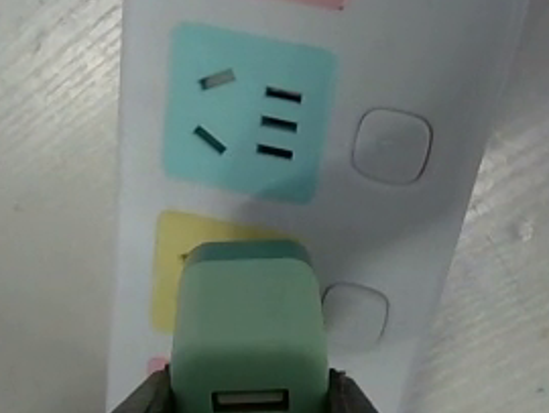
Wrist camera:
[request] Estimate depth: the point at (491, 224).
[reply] Around 20.0 cm
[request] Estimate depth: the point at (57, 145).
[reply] Around 21.5 cm
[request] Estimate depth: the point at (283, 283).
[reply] Around 14.6 cm
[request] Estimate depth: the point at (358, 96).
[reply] Around 16.3 cm
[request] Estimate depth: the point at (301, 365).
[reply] Around 13.1 cm
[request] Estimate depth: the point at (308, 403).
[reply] Around 13.2 cm
